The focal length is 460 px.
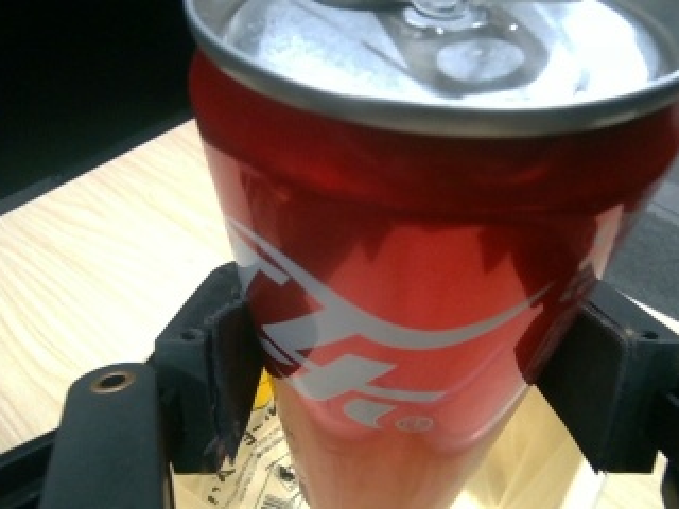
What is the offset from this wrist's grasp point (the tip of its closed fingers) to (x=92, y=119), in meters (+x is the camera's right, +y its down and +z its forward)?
(-0.478, -0.263, 0.763)

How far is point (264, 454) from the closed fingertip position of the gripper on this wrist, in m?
0.22

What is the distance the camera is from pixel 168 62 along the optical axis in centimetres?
93.4

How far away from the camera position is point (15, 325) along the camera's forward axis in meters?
0.36

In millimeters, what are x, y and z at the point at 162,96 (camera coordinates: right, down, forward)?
(-368, -329, 963)

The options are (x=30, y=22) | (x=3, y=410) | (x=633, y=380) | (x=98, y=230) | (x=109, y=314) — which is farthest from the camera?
(x=30, y=22)

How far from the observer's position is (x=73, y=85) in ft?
2.69

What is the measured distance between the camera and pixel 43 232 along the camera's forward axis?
1.424 ft

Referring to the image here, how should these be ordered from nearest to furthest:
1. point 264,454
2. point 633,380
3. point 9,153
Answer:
point 633,380 → point 264,454 → point 9,153

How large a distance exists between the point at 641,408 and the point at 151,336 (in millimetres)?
345

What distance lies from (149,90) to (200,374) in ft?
3.28

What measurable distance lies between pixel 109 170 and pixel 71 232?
0.306 feet

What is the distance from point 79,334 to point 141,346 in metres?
0.05

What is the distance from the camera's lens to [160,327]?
359mm

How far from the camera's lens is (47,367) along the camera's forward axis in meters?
0.34

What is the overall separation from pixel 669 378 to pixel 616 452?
0.01 m

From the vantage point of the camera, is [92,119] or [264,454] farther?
[92,119]

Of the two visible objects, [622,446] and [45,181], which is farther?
[45,181]

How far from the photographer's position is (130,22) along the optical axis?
2.746 ft

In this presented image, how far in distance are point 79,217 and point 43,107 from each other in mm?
487

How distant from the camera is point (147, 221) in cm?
44.4

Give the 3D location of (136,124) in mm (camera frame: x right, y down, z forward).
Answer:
(-416, -268, 953)

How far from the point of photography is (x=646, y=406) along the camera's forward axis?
68mm

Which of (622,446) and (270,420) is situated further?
(270,420)

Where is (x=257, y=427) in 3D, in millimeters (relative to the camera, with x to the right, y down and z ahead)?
(-53, 113, 300)

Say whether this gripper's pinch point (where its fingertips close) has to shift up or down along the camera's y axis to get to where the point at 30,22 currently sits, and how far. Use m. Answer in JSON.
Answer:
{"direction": "up", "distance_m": 0.370}

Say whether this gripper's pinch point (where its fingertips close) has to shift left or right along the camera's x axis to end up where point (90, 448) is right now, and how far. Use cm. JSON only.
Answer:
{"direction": "left", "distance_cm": 4.0}
